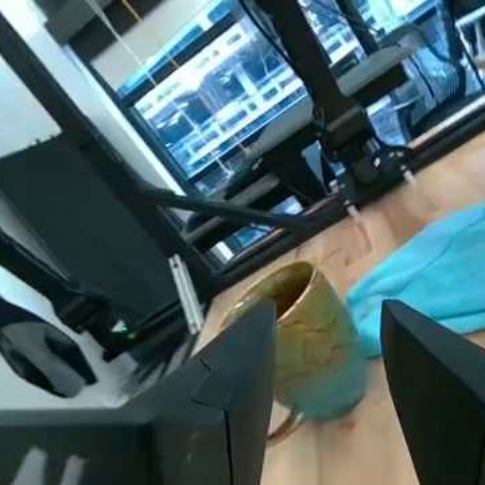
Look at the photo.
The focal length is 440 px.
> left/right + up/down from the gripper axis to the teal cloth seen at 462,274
right 5.6in, down 4.3in
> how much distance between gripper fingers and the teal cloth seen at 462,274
12.5in
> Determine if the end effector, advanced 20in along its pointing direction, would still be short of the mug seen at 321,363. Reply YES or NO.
NO
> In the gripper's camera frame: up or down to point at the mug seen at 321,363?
down
